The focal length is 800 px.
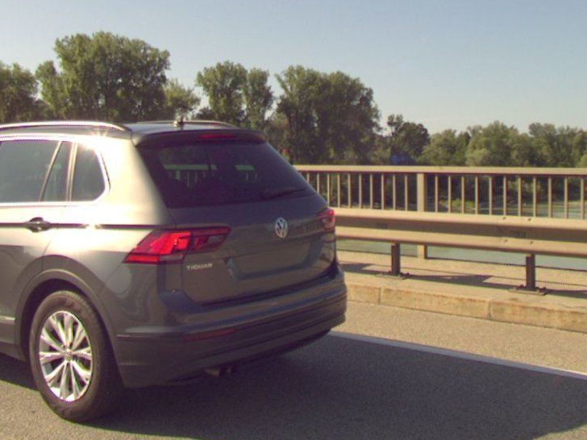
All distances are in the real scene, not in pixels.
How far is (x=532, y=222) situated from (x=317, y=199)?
3028 millimetres

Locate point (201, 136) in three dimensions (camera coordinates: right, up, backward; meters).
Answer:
(-0.49, 0.44, -4.26)

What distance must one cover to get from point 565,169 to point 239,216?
5120mm

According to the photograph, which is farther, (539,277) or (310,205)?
(539,277)

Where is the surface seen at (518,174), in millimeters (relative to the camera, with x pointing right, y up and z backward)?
(2267, 475, -8404)

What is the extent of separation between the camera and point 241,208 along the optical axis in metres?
3.95

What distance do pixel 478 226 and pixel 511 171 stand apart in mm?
1462

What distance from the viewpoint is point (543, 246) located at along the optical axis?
6.80m

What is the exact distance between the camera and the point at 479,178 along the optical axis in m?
8.55

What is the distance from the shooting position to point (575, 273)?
26.5 ft

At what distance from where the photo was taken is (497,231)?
7.10m

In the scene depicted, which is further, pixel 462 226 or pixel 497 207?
pixel 497 207

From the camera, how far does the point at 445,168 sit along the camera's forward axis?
8.80 meters

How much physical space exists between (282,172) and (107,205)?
967 mm

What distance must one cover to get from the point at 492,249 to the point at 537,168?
5.17 ft

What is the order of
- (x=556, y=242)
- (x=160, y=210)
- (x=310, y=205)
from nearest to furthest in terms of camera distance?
(x=160, y=210) < (x=310, y=205) < (x=556, y=242)

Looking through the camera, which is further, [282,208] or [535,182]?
[535,182]

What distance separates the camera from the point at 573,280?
7.75 meters

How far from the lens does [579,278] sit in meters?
7.73

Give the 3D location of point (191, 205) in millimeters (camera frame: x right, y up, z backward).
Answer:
(-492, 72, -3855)

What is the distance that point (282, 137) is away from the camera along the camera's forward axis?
15.6 feet

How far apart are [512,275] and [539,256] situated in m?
0.78

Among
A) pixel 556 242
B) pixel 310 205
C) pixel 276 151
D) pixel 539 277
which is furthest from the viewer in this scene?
pixel 539 277
